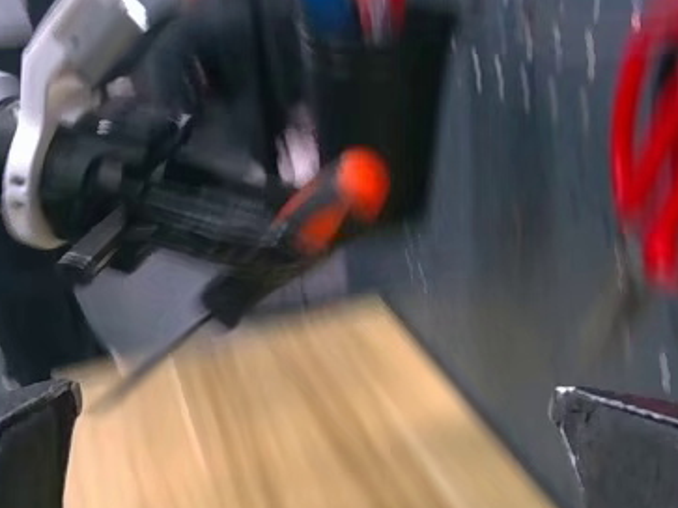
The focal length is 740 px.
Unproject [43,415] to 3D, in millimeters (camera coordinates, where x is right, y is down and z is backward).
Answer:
(-36, 20, -85)

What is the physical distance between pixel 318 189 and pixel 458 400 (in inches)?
11.50

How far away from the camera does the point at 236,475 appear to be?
470mm

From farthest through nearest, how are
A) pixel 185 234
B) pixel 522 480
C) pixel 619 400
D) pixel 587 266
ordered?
pixel 522 480, pixel 587 266, pixel 185 234, pixel 619 400

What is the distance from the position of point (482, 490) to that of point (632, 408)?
385 millimetres

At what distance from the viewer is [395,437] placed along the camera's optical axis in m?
0.502

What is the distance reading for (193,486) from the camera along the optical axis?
46.0 cm

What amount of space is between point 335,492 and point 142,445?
0.144 meters

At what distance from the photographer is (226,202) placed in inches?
11.75

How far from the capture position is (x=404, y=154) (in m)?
0.367

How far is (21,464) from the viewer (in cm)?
7.5

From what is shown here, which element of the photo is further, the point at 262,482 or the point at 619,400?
the point at 262,482

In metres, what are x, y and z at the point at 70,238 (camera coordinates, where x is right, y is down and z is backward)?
(-0.115, -0.007, -0.307)

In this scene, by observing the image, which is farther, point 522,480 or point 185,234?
point 522,480

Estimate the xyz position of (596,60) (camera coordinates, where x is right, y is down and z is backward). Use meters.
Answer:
(0.111, -0.083, -0.342)

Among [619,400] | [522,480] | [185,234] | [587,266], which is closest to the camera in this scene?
[619,400]

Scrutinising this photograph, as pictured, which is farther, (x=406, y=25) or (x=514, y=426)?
(x=514, y=426)

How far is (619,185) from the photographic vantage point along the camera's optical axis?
0.976 feet

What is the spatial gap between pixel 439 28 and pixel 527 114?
80mm

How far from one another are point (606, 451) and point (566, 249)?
0.305 m

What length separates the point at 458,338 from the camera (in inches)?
21.10

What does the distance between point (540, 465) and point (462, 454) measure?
2.02 inches

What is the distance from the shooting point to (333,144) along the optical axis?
370 mm
